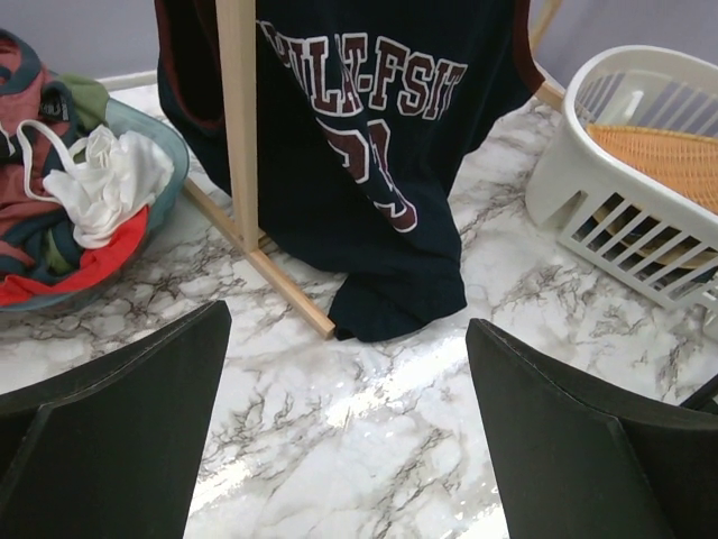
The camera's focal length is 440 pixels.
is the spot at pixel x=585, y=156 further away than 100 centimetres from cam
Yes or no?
No.
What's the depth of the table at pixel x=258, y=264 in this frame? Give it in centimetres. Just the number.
48.0
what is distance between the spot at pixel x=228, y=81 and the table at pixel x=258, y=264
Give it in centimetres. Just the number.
21.5
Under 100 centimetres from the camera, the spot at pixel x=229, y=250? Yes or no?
Yes.
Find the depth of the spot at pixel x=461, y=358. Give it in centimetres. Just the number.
48.5
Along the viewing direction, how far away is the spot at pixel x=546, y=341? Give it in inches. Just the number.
20.3
